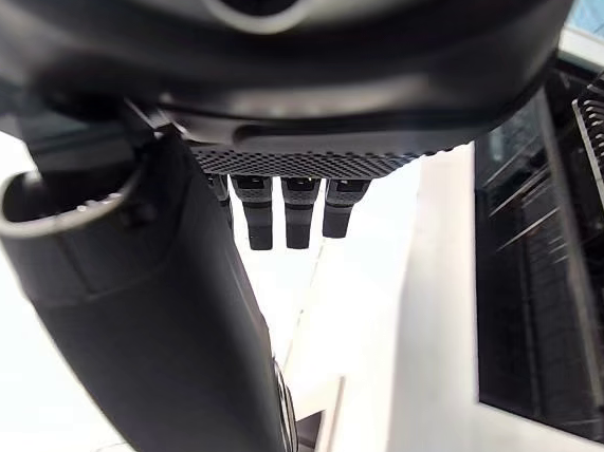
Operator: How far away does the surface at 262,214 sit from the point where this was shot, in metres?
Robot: The z-distance from the camera to the surface at 262,214 is 0.14 metres.
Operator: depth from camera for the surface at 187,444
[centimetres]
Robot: In camera coordinates, the surface at 187,444 has a depth of 6 centimetres.
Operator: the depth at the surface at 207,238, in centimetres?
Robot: The estimated depth of the surface at 207,238 from the camera is 6 centimetres.
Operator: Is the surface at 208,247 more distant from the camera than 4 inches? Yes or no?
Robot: No.
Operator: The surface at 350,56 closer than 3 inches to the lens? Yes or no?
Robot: Yes.
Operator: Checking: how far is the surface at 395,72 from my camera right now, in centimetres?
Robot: The surface at 395,72 appears at a camera distance of 5 centimetres.
